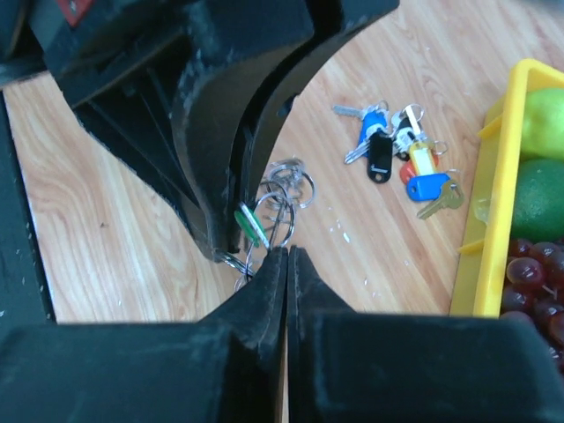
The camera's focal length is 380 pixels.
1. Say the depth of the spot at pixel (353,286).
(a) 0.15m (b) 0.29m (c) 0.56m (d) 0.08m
b
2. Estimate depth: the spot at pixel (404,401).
0.03m
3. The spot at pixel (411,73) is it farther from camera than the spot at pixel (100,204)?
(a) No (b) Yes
b
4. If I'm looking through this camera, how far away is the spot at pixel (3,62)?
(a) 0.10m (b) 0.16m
a
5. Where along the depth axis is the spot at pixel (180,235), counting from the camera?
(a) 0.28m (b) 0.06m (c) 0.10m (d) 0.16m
a
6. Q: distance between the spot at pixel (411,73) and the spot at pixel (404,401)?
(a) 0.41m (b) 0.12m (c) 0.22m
a
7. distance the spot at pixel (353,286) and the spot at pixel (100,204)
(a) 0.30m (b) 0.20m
b
